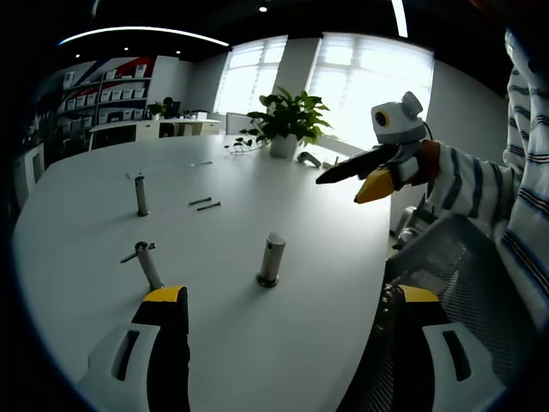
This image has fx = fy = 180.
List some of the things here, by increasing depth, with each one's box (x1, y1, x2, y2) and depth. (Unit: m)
- metal cylindrical pin: [135, 241, 163, 290], 0.115 m
- metal cylindrical pin: [256, 233, 287, 288], 0.196 m
- metal cylindrical pin: [135, 176, 150, 217], 0.213 m
- green potted plant: [240, 88, 331, 160], 0.766 m
- green potted plant: [147, 101, 166, 120], 2.097 m

